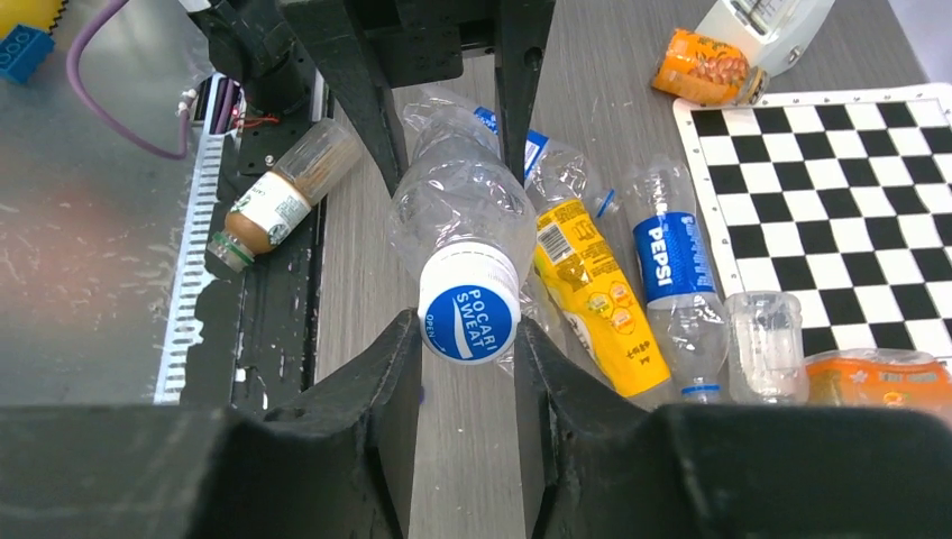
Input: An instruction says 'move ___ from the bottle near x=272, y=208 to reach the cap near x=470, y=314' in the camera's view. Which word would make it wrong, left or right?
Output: Left.
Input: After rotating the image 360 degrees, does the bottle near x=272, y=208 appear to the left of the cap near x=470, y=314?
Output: Yes.
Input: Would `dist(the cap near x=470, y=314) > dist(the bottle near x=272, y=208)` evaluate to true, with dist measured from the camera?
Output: No.
